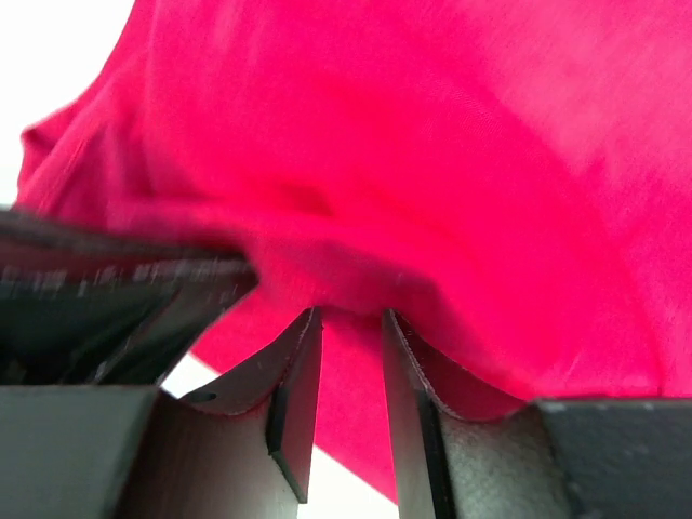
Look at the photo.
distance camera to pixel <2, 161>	7.4 inches
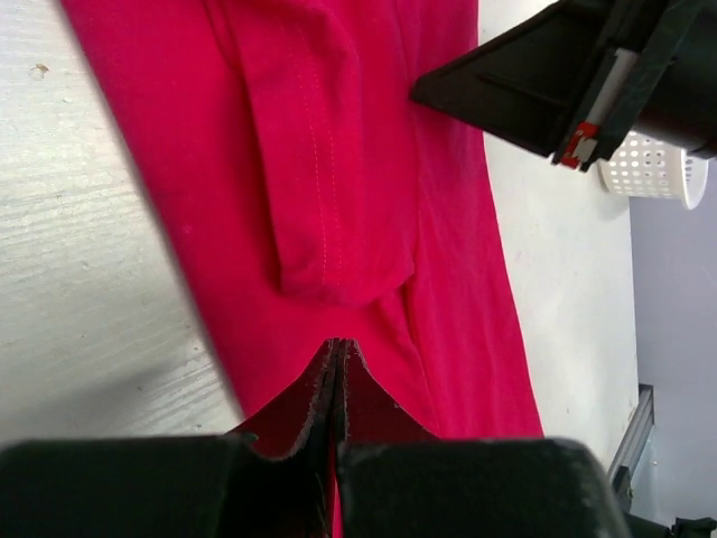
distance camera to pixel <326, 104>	7.2 inches
